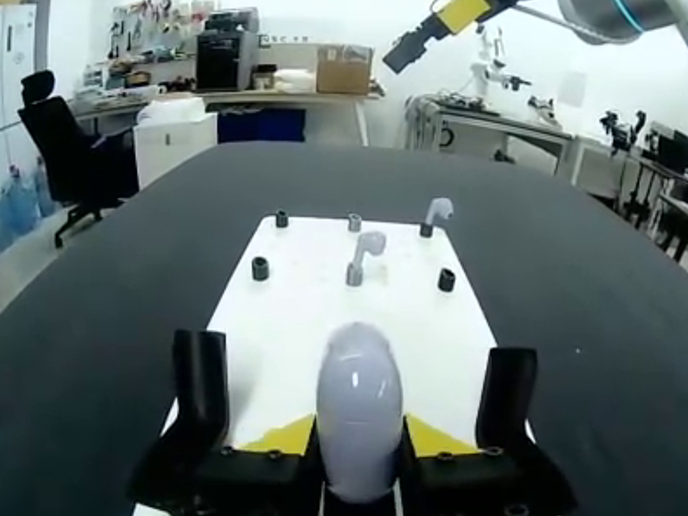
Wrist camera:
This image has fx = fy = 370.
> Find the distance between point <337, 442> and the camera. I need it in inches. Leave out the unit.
3.5
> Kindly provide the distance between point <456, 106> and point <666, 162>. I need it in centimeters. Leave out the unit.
175.8
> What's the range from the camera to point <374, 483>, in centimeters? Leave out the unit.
8.7
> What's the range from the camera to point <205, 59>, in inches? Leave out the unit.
88.7
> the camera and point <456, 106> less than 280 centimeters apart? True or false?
True.
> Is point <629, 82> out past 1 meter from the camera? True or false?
True.
